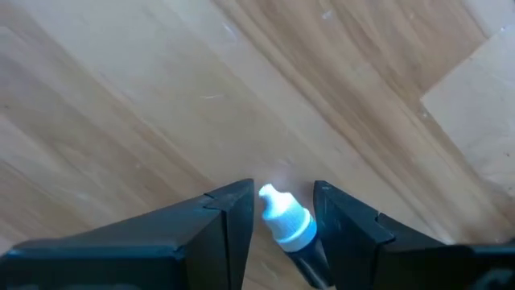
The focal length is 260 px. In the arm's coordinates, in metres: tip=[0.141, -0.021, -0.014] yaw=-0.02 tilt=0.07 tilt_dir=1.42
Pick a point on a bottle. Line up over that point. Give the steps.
Bottle: at (288, 218)
Spot straight below the gripper: (287, 190)
Error right in the image ~ 0.000 m
Error up in the image ~ -0.008 m
Image right, in the arm's axes = (cos(yaw), sin(yaw)) = (cos(-0.02), sin(-0.02)) = (1.000, -0.020)
Image up, in the arm's axes = (-sin(yaw), cos(yaw)) = (0.020, 1.000)
Move = error right * image right + error up * image up = 0.000 * (1.000, -0.020) + (-0.008) * (0.020, 1.000) = (0.000, -0.008) m
New position = tip + move = (0.141, -0.021) + (0.000, -0.008) = (0.141, -0.029) m
Distance to move = sqrt(0.000**2 + (-0.008)**2) = 0.008 m
Lined up before the move (within 0.02 m)? 0.008 < 0.02, so yes
